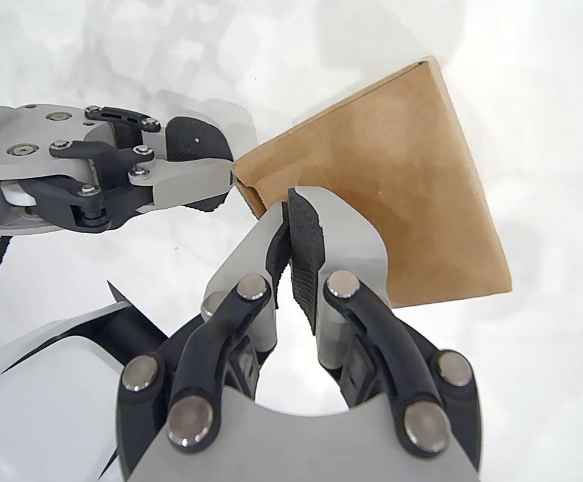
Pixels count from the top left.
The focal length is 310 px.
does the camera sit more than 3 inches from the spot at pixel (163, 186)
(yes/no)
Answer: yes
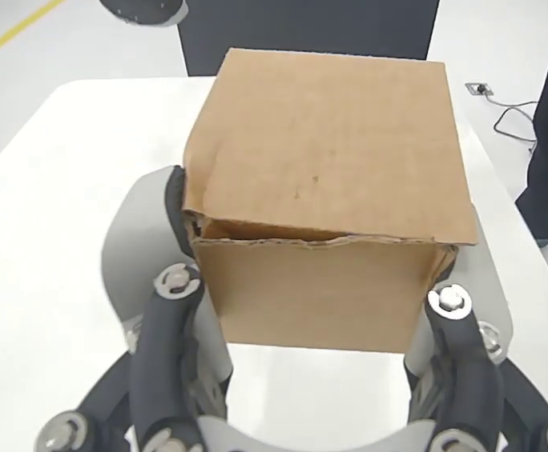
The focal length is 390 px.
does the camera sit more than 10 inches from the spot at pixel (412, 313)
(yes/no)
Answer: no
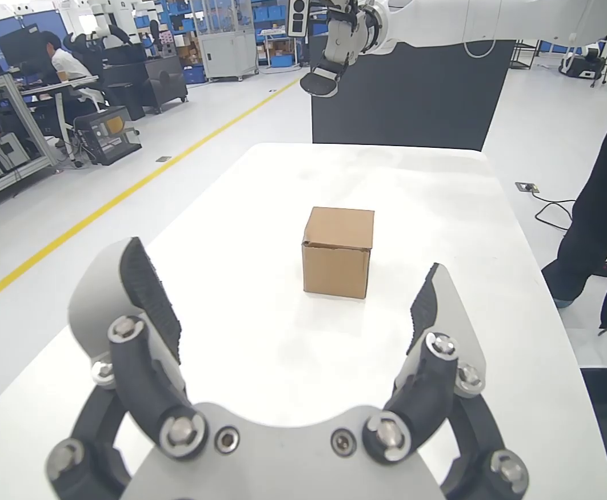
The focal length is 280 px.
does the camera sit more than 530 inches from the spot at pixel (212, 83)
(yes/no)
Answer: no
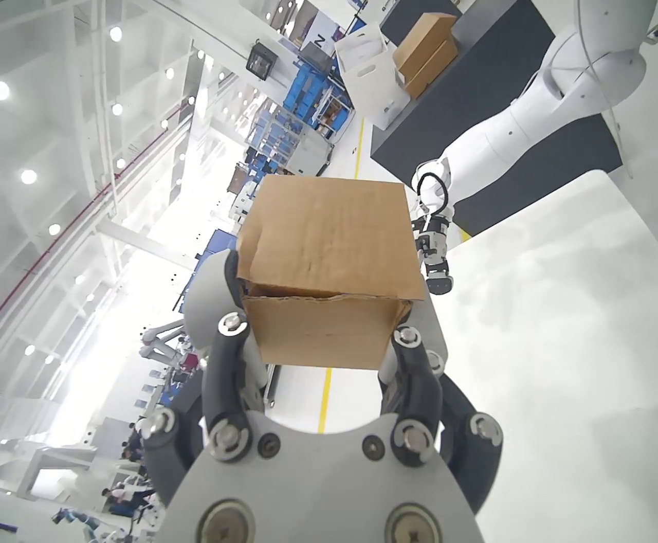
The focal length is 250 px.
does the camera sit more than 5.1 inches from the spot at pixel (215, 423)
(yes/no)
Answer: no
